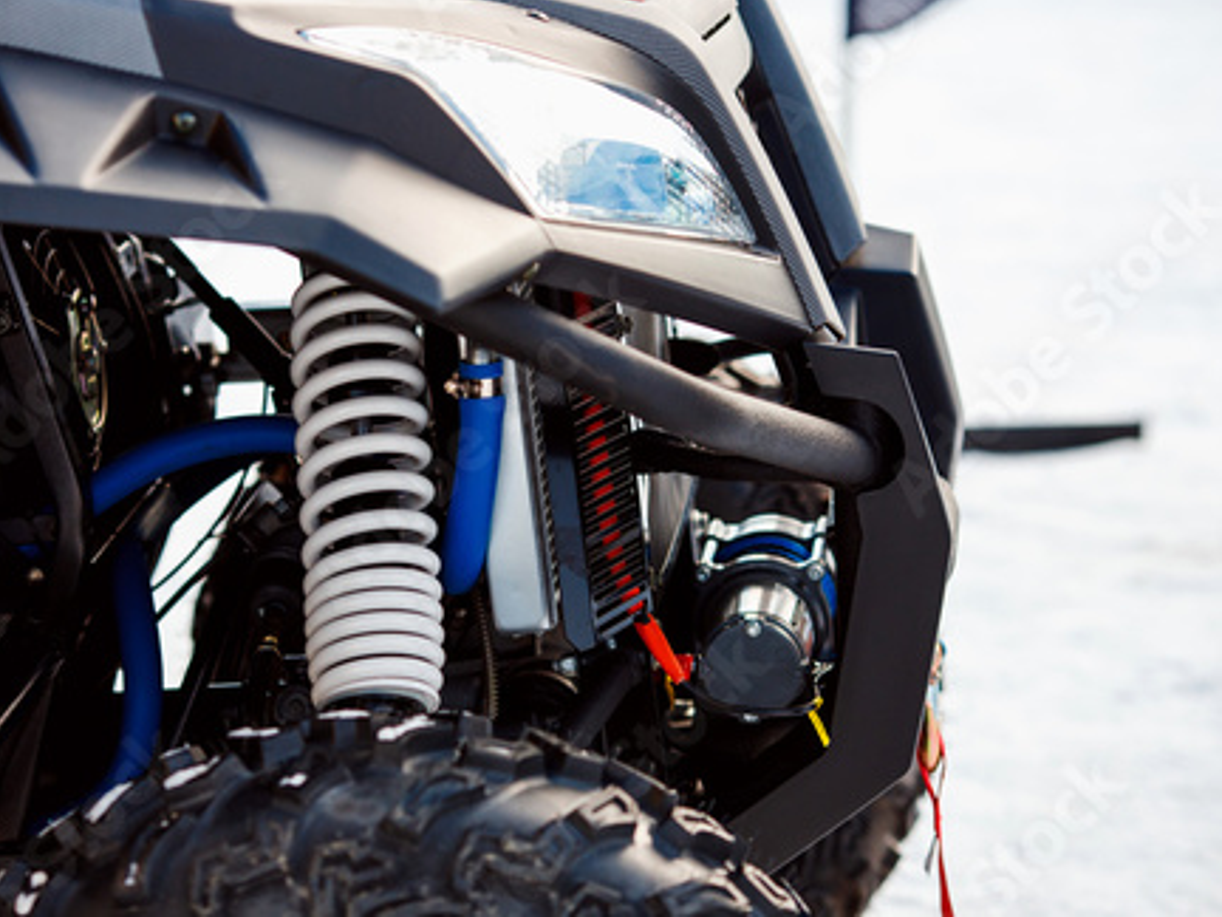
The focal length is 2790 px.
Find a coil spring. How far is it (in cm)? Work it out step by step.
Position in the image: (366, 502)
Edge pixels: (349, 287), (383, 694)
Span in pixels = sqrt((383 - 349)^2 + (694 - 287)^2) = 408 px
Physical span ≈ 27.2 cm
Depth = focal length * physical span / span in pixels = 2790 * 27.2 / 408 = 186.0 cm
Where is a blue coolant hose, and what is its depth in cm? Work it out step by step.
Position in the image: (140, 567)
Edge pixels: (100, 791), (205, 425)
Span in pixels = sqrt((205 - 100)^2 + (791 - 425)^2) = 381 px
Physical span ≈ 29.1 cm
Depth = focal length * physical span / span in pixels = 2790 * 29.1 / 381 = 213.1 cm
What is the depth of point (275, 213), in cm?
162.9
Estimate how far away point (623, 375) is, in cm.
176.1
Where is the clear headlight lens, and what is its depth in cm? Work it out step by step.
Position in the image: (564, 137)
Edge pixels: (315, 29), (751, 233)
Span in pixels = sqrt((751 - 315)^2 + (233 - 29)^2) = 481 px
Physical span ≈ 30.9 cm
Depth = focal length * physical span / span in pixels = 2790 * 30.9 / 481 = 179.2 cm
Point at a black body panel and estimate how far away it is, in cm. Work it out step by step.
Position in the image: (878, 624)
Edge pixels: (793, 856), (895, 358)
Span in pixels = sqrt((895 - 793)^2 + (856 - 358)^2) = 508 px
Physical span ≈ 35.5 cm
Depth = focal length * physical span / span in pixels = 2790 * 35.5 / 508 = 195.0 cm
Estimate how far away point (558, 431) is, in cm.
199.4
